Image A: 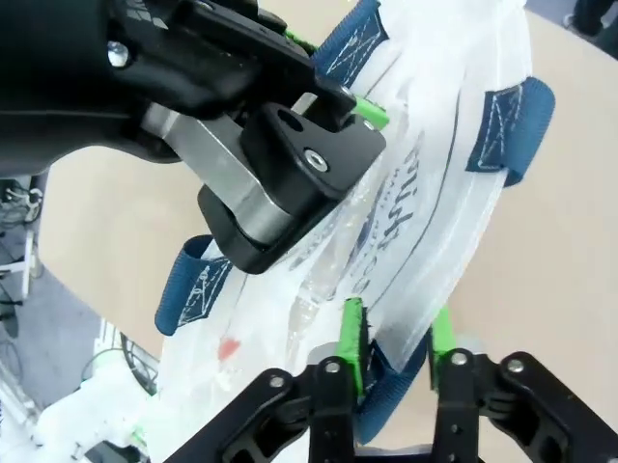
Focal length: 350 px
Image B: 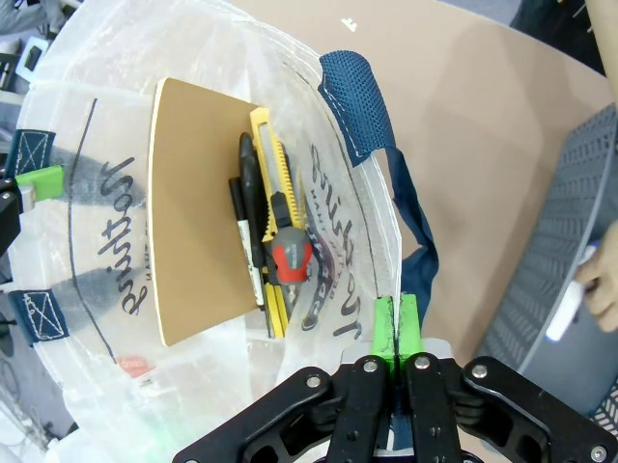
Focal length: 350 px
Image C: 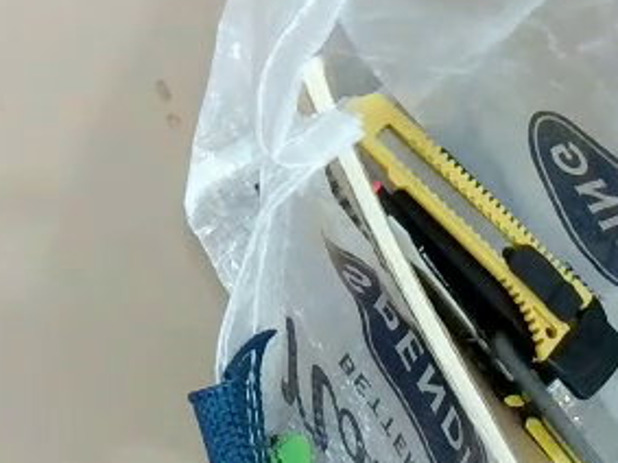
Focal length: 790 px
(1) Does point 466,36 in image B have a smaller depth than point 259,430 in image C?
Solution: No.
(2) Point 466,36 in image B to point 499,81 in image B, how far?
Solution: ~2.7 in.
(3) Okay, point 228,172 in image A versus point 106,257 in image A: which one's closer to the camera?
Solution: Point 228,172 in image A.
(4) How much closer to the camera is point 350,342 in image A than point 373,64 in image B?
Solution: 9.6 in.
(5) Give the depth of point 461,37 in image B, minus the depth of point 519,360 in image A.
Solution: 10.0 in.
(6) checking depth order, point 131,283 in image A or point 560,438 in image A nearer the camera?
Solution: Point 560,438 in image A.
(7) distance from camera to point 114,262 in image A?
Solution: ~16.3 in.
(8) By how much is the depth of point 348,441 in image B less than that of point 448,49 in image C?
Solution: 10.0 in.
